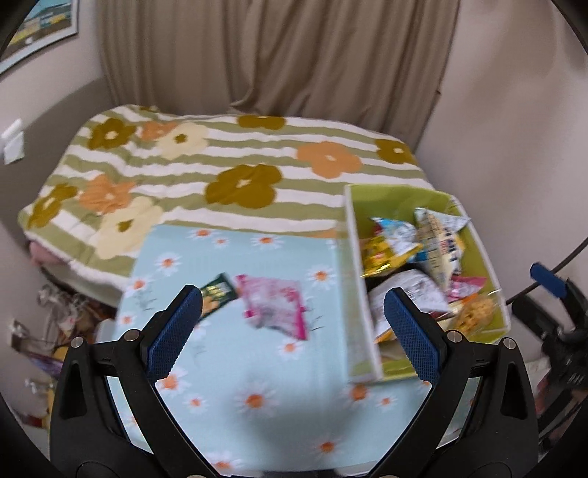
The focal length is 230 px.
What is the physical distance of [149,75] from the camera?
1.041 meters

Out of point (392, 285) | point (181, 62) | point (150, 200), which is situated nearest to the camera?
point (392, 285)

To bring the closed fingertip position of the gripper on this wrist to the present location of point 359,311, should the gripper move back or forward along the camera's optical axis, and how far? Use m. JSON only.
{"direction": "forward", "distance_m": 0.131}

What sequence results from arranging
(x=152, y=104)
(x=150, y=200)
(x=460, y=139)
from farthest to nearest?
1. (x=152, y=104)
2. (x=460, y=139)
3. (x=150, y=200)

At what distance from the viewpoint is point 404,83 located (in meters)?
1.064

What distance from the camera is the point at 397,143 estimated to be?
114.5 cm

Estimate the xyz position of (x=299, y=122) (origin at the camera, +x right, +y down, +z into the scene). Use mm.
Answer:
(22, -556, 1128)

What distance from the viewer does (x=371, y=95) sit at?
118.8cm

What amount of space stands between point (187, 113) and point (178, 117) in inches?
6.48

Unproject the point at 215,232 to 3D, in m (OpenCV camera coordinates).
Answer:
(-0.164, 0.014, 0.447)

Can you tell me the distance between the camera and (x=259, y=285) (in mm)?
326

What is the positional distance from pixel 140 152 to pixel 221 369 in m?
1.075

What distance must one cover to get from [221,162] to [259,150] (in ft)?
0.592

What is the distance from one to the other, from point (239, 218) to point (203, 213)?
0.118m

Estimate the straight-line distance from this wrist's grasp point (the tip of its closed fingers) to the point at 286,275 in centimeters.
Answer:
27.0

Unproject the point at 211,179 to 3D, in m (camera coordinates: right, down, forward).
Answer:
(-0.314, -0.173, 0.801)

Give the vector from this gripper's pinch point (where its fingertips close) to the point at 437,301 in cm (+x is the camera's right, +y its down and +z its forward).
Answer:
(16.6, 5.3, 8.5)

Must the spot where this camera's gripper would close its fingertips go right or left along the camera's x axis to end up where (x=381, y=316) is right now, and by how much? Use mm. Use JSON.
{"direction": "right", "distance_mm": 98}

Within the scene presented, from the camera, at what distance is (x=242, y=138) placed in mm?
1021

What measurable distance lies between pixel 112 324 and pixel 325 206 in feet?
2.322

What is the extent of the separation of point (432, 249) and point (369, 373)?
18.9 cm

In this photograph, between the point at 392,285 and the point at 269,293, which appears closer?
the point at 392,285

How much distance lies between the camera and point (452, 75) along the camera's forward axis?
817mm

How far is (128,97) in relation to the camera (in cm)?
107.2

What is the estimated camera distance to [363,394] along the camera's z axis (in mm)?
264

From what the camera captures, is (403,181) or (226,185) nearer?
(226,185)

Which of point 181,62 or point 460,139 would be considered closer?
point 460,139
